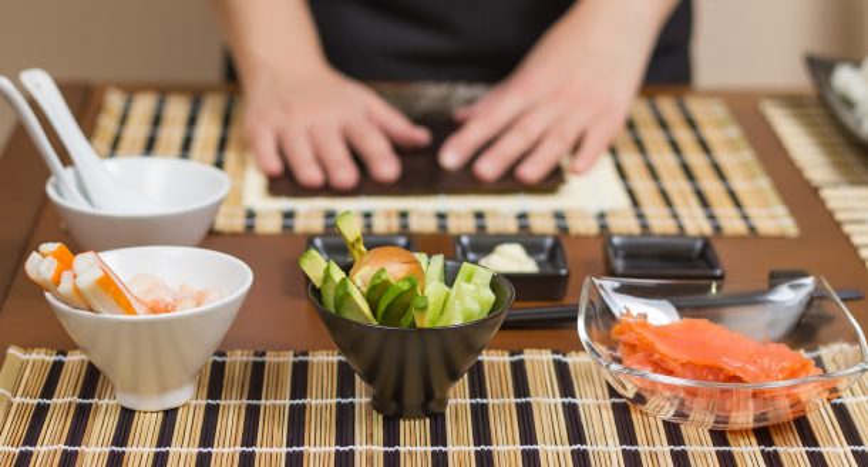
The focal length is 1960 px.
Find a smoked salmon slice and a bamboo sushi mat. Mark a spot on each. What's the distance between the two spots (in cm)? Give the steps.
Smoked salmon slice: at (706, 352), depth ≈ 103.4 cm
Bamboo sushi mat: at (645, 174), depth ≈ 140.3 cm
Difference across the image ≈ 10.5 cm
Depth difference = 140.3 − 103.4 = 36.9 cm
Distance = √(difference across the image² + depth difference²) = √(10.5² + 36.9²) = 38.4 cm
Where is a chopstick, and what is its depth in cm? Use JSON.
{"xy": [572, 309], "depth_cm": 112.9}
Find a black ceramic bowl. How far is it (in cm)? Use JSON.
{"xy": [414, 353], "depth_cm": 99.0}
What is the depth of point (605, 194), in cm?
135.6
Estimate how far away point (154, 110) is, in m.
1.511
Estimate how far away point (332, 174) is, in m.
1.361
